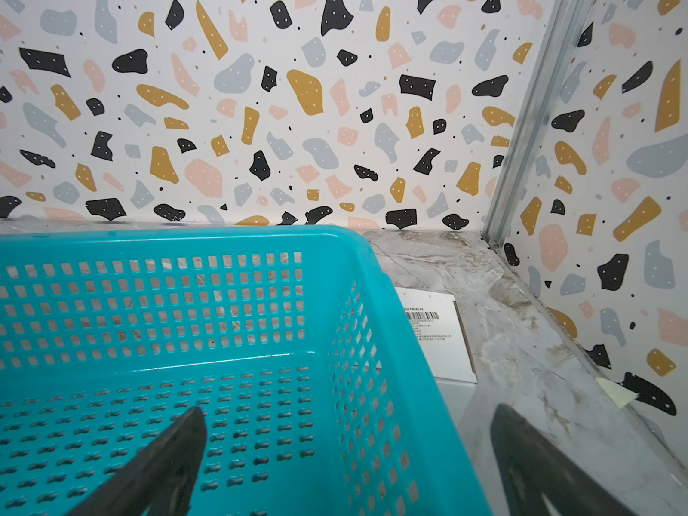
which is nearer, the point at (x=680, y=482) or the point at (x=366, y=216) the point at (x=680, y=482)
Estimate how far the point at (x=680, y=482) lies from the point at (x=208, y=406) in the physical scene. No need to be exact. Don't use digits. thirty-four centimetres
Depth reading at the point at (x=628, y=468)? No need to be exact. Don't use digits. twenty centimetres
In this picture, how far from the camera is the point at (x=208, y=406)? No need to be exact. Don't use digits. twenty-two centimetres
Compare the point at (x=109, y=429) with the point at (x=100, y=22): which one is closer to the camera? the point at (x=109, y=429)
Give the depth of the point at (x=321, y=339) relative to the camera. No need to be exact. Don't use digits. twenty-six centimetres
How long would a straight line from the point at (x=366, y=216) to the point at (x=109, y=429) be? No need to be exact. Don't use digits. forty-one centimetres
